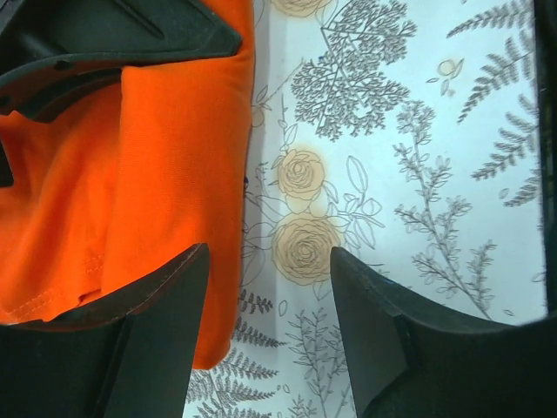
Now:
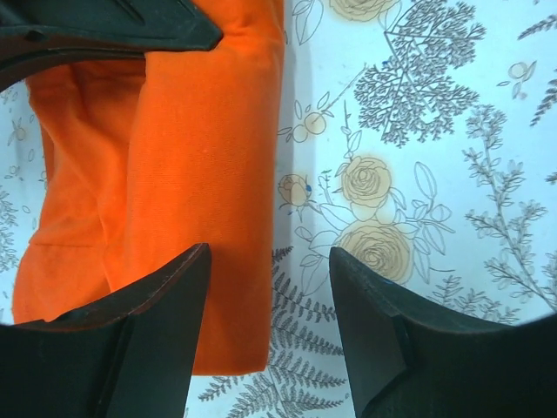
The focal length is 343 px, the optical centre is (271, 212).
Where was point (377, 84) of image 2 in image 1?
[313, 79]
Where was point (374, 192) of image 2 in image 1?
[308, 185]
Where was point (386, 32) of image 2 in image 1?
[323, 28]
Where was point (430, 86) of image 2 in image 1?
[363, 81]
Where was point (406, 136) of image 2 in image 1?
[340, 130]
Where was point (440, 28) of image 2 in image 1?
[374, 25]
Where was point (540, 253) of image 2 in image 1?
[464, 249]
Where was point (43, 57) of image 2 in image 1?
moved
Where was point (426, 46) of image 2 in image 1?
[360, 42]
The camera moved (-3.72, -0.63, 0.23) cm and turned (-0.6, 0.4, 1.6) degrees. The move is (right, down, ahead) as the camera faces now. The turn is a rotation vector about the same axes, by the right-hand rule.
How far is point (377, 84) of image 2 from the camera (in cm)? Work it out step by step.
In image 1: (313, 79)
Lens distortion: small
Without the rotation = (313, 79) rotated by (0.6, -0.4, -1.6) degrees = (307, 74)
Disparity in x = 307 - 377 = -70 px
Pixels from centre = 307 - 271 = 36 px
Depth = (focal length · move right - pixels from centre · move ahead) / disparity = (343 · (-3.72) - 36 · 0.23) / (-70) = (-1275.96 - 8.28) / (-70) = -1284.24 / (-70) = 18.3 cm
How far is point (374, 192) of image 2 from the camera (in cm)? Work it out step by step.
In image 1: (308, 185)
Lens distortion: small
Without the rotation = (308, 185) rotated by (0.6, -0.4, -1.6) degrees = (305, 180)
Disparity in x = 305 - 374 = -69 px
Pixels from centre = 305 - 271 = 34 px
Depth = (focal length · move right - pixels from centre · move ahead) / disparity = (343 · (-3.72) - 34 · 0.23) / (-69) = (-1275.96 - 7.82) / (-69) = -1283.78 / (-69) = 18.6 cm
